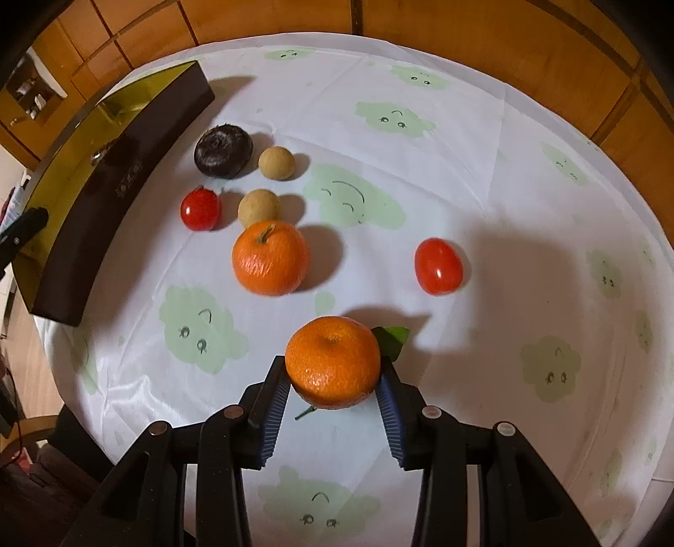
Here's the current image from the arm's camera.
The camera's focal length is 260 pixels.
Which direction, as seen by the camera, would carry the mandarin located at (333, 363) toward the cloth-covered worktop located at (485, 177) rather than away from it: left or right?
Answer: right
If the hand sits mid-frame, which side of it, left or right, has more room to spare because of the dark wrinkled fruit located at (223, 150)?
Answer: right
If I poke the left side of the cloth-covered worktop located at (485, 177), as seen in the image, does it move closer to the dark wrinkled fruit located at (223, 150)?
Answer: no
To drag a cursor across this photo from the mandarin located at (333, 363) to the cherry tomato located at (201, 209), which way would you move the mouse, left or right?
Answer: left
